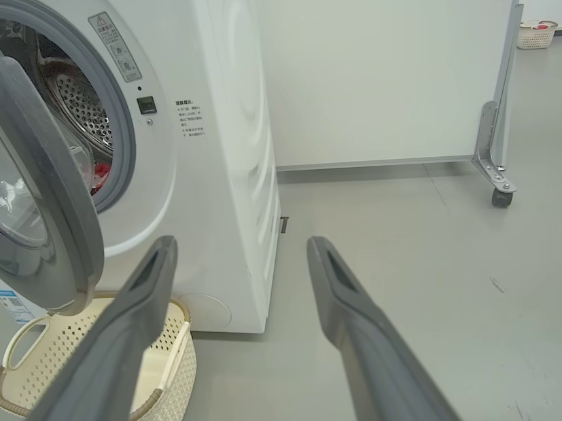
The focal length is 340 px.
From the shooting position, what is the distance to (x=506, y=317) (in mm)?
664

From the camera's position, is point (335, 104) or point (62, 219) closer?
point (62, 219)

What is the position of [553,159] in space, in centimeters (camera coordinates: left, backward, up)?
(-84.6, -117.4, 15.6)

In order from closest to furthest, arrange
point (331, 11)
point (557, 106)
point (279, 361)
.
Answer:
point (279, 361) < point (331, 11) < point (557, 106)

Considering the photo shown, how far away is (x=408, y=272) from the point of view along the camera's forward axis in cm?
78.3

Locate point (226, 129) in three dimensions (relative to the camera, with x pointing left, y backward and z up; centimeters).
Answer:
(6.9, -42.9, 10.2)

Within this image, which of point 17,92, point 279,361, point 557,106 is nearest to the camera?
point 17,92

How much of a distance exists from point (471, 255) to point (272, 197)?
1.542 feet

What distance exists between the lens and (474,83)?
961 mm

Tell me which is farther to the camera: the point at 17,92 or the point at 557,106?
the point at 557,106

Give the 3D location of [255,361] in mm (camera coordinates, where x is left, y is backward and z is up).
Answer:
(46, -602, -282)

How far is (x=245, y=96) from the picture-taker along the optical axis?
55.3cm

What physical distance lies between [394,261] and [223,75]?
23.30 inches

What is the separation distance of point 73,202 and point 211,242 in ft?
0.851

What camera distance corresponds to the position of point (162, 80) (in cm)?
38.4

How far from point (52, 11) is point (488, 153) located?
1108 millimetres

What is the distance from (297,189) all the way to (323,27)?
1.545ft

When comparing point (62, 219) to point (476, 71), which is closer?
point (62, 219)

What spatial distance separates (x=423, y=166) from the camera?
1.213 m

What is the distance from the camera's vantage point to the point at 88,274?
31.7cm

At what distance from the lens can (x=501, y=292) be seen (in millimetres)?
718

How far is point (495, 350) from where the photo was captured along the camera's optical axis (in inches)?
23.75

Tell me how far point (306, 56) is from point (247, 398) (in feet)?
2.680
